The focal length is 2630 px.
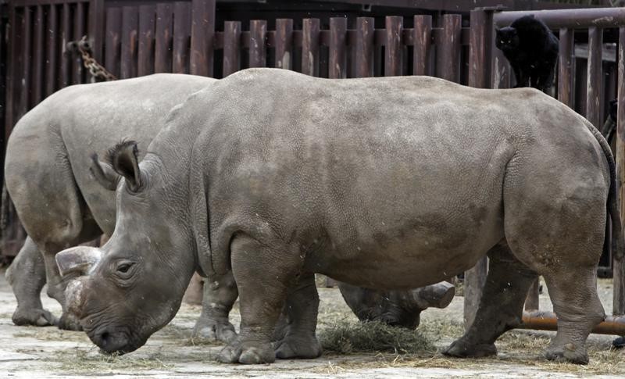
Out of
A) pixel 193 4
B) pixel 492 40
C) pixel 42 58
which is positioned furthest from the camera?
pixel 42 58

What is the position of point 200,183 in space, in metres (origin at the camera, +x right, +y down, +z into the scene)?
(-0.62, -0.03, 14.64)

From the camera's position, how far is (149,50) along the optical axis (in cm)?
2264

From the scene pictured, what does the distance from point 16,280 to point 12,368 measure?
5.94 meters

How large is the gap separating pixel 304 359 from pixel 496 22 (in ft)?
14.1

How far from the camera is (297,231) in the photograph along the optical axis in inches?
561

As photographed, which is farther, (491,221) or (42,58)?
(42,58)

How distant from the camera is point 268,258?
14.2m

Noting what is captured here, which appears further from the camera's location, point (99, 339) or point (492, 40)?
point (492, 40)

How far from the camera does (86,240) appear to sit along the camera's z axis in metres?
19.0

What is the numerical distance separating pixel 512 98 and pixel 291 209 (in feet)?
4.86

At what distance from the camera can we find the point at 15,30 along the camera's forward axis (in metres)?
27.2

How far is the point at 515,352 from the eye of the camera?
16172 mm

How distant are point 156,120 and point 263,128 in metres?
3.05

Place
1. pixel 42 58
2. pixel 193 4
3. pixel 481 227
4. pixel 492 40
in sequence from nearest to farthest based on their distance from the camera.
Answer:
pixel 481 227, pixel 492 40, pixel 193 4, pixel 42 58

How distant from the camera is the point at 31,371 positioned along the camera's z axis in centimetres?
1323

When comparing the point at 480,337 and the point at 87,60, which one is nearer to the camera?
the point at 480,337

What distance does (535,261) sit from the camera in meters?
14.2

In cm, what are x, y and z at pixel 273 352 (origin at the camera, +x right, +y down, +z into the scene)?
(-21, 90, 1445)

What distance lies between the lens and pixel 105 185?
1499cm

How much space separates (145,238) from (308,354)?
1.19 m

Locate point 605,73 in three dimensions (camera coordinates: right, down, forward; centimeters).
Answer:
(323, -127, 2898)

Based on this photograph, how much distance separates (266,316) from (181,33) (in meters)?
8.18
